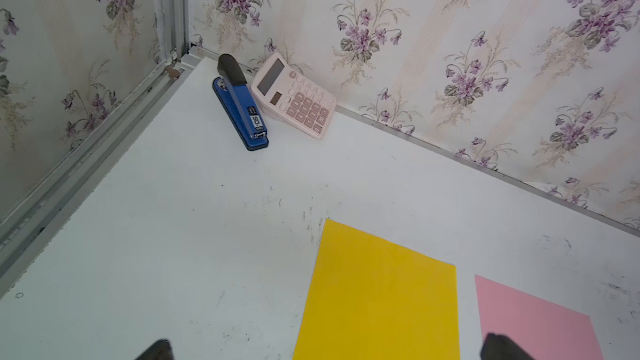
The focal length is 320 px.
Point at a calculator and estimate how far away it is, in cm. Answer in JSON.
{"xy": [286, 94], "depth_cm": 55.7}
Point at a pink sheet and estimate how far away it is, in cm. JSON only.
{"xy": [552, 331], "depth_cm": 47.0}
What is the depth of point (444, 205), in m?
0.553
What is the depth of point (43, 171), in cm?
40.1
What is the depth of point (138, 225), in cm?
37.7
